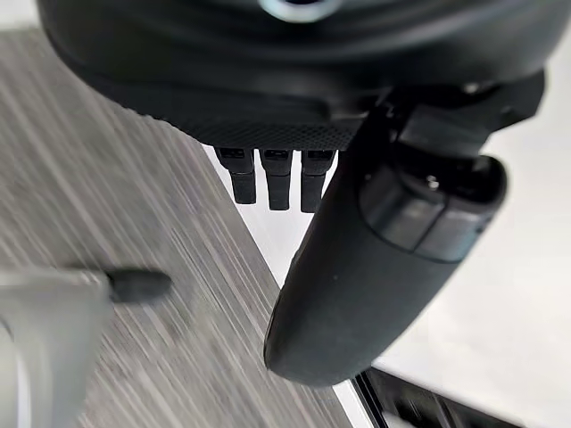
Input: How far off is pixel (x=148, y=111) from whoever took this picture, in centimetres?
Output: 5.9 cm
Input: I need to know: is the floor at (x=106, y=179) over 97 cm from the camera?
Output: no
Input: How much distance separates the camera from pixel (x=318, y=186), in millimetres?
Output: 144 mm
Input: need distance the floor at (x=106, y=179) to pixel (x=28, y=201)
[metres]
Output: 0.125 m
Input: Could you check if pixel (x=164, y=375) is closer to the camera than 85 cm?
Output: yes
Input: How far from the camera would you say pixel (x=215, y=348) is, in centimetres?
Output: 59.7 cm
